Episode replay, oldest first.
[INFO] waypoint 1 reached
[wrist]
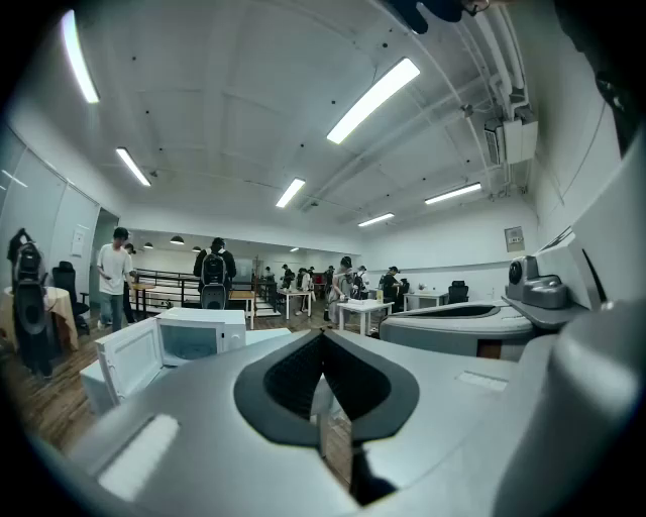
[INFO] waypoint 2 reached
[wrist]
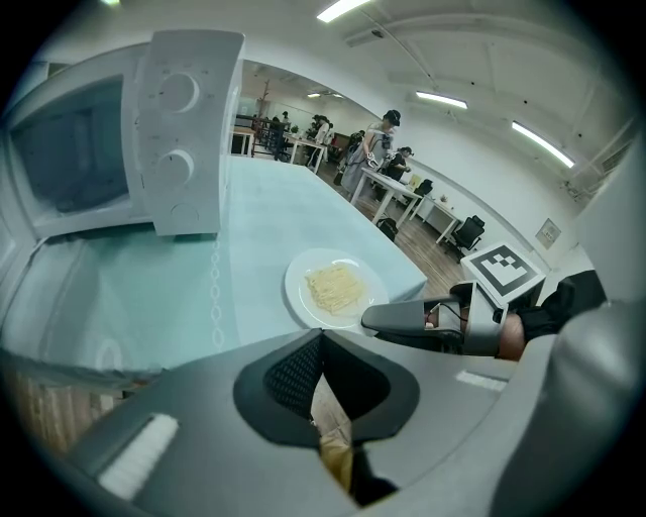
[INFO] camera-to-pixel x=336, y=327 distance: 0.17 m.
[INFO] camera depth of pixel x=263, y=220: 0.28 m.
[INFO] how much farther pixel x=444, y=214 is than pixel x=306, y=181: 2.99 m.
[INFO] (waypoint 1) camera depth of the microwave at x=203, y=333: 0.58 m.
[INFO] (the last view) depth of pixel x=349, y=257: 0.26 m.
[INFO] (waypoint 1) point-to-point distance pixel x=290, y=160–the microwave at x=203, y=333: 3.41 m.
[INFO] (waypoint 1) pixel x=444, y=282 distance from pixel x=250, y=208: 6.17 m.
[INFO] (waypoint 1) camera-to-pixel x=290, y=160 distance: 2.96 m.
